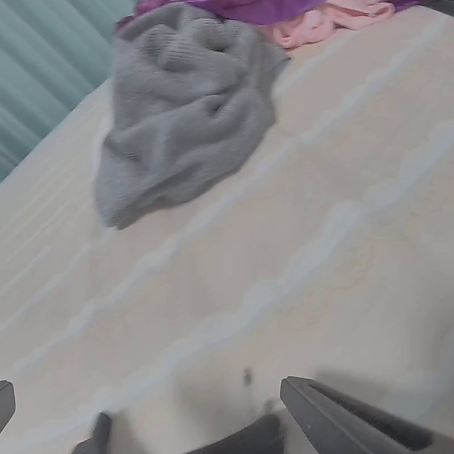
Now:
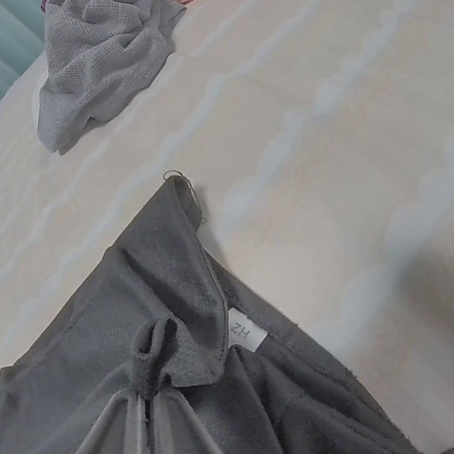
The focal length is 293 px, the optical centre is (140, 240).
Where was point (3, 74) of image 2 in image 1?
[79, 85]
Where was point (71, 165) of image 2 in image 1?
[127, 257]
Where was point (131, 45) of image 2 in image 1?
[222, 114]
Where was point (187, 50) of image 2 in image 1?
[295, 129]
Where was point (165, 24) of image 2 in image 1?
[265, 79]
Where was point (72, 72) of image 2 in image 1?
[141, 138]
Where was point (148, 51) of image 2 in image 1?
[243, 123]
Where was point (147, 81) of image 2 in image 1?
[237, 164]
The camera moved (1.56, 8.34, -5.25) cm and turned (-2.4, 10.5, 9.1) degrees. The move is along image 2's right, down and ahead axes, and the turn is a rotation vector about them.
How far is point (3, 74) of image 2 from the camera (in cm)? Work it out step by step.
Match in image 1: (79, 85)
Lens distortion: too large to triangulate
Depth by eye: about 122.5 cm
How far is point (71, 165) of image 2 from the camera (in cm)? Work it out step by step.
Match in image 1: (127, 257)
Lens distortion: small
Without the rotation = (127, 257) rotated by (2.4, -10.5, -9.1) degrees = (74, 251)
Shift in y = 251 - 165 = 86 px
Pixels from centre = 251 - 240 = 11 px
Depth = (focal length * move down - pixels from centre * move ahead) / shift = (293 * 8.34 - 11 * (-5.25)) / 86 = (2443.62 - (-57.75)) / 86 = 2501.37 / 86 = 29.1 cm
